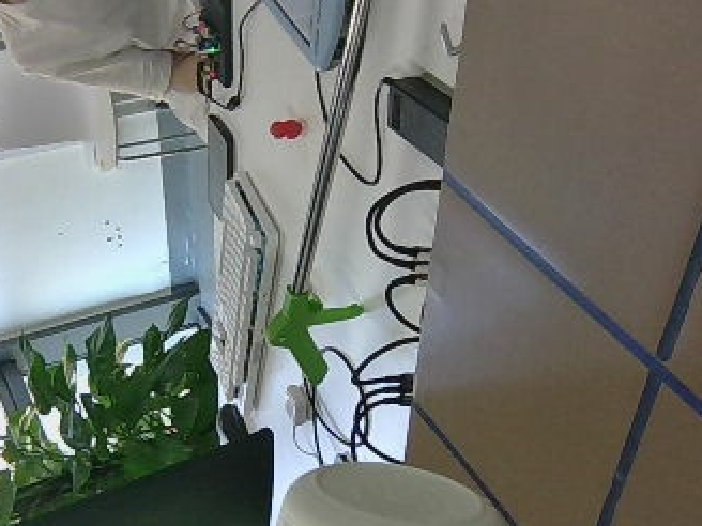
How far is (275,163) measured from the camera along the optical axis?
4.119ft

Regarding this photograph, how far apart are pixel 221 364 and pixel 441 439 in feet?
2.644

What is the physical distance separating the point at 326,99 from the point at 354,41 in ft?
0.671

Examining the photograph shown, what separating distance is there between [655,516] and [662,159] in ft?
0.763

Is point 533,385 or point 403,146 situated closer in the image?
point 533,385

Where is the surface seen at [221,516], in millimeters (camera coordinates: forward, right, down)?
(1131, -150, 293)

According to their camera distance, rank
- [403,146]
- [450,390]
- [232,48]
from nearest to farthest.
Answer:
[450,390] → [403,146] → [232,48]

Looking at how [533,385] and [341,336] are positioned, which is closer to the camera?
[533,385]

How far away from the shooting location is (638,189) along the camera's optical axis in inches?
22.78

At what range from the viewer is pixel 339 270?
1143 mm

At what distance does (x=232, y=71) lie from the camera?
51.36 inches

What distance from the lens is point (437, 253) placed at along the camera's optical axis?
2.621ft

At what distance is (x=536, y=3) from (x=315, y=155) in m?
0.537

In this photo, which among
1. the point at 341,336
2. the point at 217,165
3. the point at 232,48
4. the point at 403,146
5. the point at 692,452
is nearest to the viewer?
the point at 692,452

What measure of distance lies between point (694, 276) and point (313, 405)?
2.691ft

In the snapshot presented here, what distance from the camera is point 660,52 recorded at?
1.777 ft

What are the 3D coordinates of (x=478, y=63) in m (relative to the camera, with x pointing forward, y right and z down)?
(0.686, 0.085, -0.135)

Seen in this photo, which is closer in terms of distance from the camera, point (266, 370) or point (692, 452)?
point (692, 452)

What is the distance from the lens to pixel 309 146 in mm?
1146

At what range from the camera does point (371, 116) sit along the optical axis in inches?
38.75

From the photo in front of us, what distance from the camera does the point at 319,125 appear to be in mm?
1103

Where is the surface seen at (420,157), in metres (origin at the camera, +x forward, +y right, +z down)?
(0.922, 0.063, -0.096)

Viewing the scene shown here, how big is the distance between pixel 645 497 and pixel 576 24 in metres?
0.298
